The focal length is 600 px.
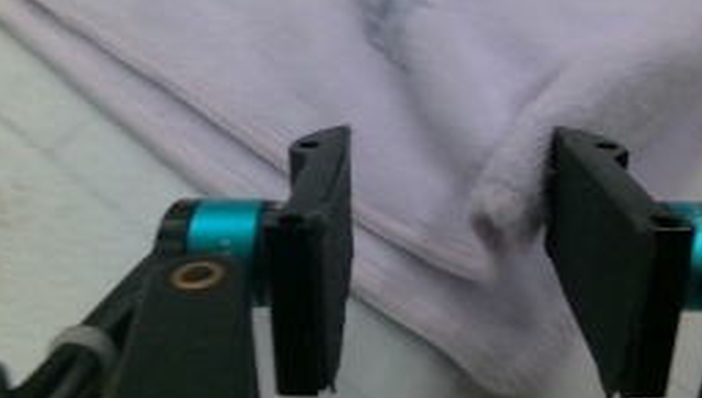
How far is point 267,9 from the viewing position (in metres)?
0.176

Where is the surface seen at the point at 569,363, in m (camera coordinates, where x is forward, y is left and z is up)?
(0.127, -0.047, -0.035)

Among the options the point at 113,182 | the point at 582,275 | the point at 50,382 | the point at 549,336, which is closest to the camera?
the point at 50,382

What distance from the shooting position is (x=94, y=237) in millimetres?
144

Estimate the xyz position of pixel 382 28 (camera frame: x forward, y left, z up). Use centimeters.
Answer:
(16.8, -0.9, 4.9)

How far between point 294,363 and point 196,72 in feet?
0.355

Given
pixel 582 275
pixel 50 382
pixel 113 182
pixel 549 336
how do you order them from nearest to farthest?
pixel 50 382 → pixel 582 275 → pixel 549 336 → pixel 113 182

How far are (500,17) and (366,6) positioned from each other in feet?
0.130

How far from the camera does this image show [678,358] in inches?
4.62

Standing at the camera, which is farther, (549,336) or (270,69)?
(270,69)

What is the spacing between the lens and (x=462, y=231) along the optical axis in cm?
14.0

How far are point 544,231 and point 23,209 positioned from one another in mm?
120

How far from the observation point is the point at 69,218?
146 millimetres

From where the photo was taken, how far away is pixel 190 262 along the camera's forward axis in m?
0.075

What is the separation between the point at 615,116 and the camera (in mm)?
133

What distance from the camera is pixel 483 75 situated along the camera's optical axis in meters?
0.155

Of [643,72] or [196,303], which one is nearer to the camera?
[196,303]

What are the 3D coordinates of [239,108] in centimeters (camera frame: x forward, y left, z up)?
(16.0, 2.9, 2.4)

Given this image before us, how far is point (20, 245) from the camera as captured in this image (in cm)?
14.3

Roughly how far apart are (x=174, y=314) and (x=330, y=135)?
0.160ft

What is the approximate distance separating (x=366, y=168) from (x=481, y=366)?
0.177ft

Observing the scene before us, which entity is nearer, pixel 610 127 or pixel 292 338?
pixel 292 338

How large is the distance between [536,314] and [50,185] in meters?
0.119
